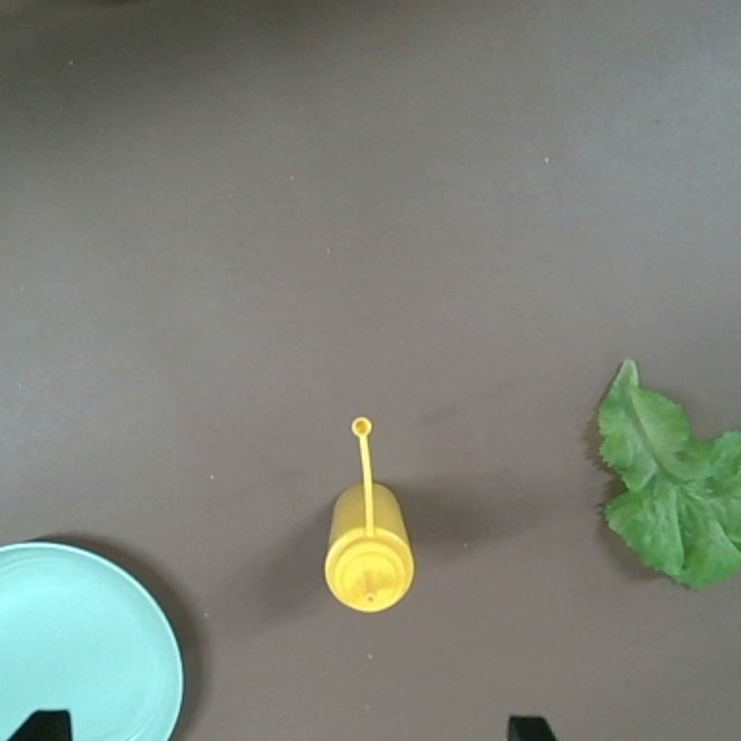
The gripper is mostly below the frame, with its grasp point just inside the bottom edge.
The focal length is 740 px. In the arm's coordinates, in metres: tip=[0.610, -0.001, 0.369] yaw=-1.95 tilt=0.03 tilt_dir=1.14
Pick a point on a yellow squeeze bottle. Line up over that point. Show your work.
Yellow squeeze bottle: at (368, 565)
Spot straight below the gripper: (341, 486)
Offset right in the image ~ 0.018 m
Offset up in the image ~ -0.020 m
Image right, in the arm's axes = (cos(yaw), sin(yaw)) = (cos(-1.95), sin(-1.95)) = (-0.370, -0.929)
Image up, in the arm's axes = (-sin(yaw), cos(yaw)) = (0.929, -0.370)
Move = offset right * image right + offset up * image up = 0.018 * (-0.370, -0.929) + (-0.020) * (0.929, -0.370) = (-0.025, -0.009) m
Target = tip + move = (0.610, -0.001) + (-0.025, -0.009) = (0.585, -0.010) m
Distance to move = sqrt((-0.025)**2 + (-0.009)**2) = 0.027 m
Lined up before the move (within 0.02 m)? 0.027 >= 0.02, so no
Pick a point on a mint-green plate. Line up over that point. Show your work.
Mint-green plate: at (37, 623)
Spot straight below the gripper: (341, 486)
Offset right in the image ~ -0.228 m
Offset up in the image ~ -0.100 m
Image right, in the arm's axes = (cos(yaw), sin(yaw)) = (cos(-1.95), sin(-1.95)) = (-0.370, -0.929)
Image up, in the arm's axes = (-sin(yaw), cos(yaw)) = (0.929, -0.370)
Move = offset right * image right + offset up * image up = -0.228 * (-0.370, -0.929) + (-0.100) * (0.929, -0.370) = (-0.009, 0.249) m
Target = tip + move = (0.610, -0.001) + (-0.009, 0.249) = (0.601, 0.248) m
Distance to move = sqrt((-0.009)**2 + 0.249**2) = 0.249 m
Lined up before the move (within 0.02 m)? 0.249 >= 0.02, so no
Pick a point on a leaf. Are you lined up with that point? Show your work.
Leaf: at (696, 508)
Spot straight below the gripper: (341, 486)
Offset right in the image ~ 0.249 m
Offset up in the image ~ -0.018 m
Image right, in the arm's axes = (cos(yaw), sin(yaw)) = (cos(-1.95), sin(-1.95)) = (-0.370, -0.929)
Image up, in the arm's axes = (-sin(yaw), cos(yaw)) = (0.929, -0.370)
Move = offset right * image right + offset up * image up = 0.249 * (-0.370, -0.929) + (-0.018) * (0.929, -0.370) = (-0.109, -0.225) m
Target = tip + move = (0.610, -0.001) + (-0.109, -0.225) = (0.501, -0.226) m
Distance to move = sqrt((-0.109)**2 + (-0.225)**2) = 0.250 m
Lined up (within 0.02 m)? 0.250 >= 0.02, so no
